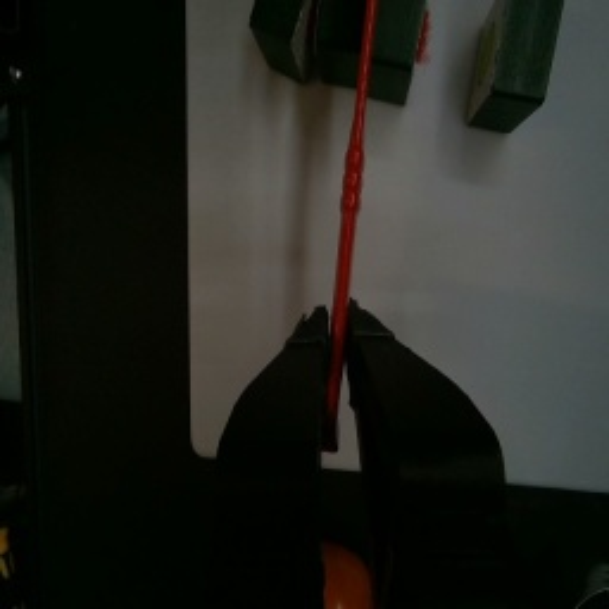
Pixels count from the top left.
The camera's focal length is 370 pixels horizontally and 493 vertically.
Camera-wise, the point at [562, 112] or the point at [360, 569], which is closer?
A) the point at [562, 112]
B) the point at [360, 569]
Answer:
A
Let me know the depth of the point at [55, 434].
A) 2280 millimetres
B) 1049 millimetres
C) 222 millimetres
D) 483 millimetres
Answer:
C
In this photo, does the point at [65, 308] lie less than 100 millimetres from the point the shot was taken from?
A) No
B) Yes
Answer:
A
Tell me the distance between the camera and the point at [441, 51].
A) 250 millimetres
B) 173 millimetres
Answer:
B
Depth of the point at [410, 329] from the viewer?
A) 626 millimetres
B) 344 millimetres
C) 189 millimetres
Answer:
C
Estimate the true distance between the point at [441, 51] and the point at [55, 434].
A) 28 millimetres
B) 265 millimetres
C) 125 millimetres
D) 59 millimetres
Answer:
B
How far does the point at [503, 519] lie from the point of view of this shot?
A) 103 millimetres
B) 152 millimetres
C) 70 millimetres
Answer:
C
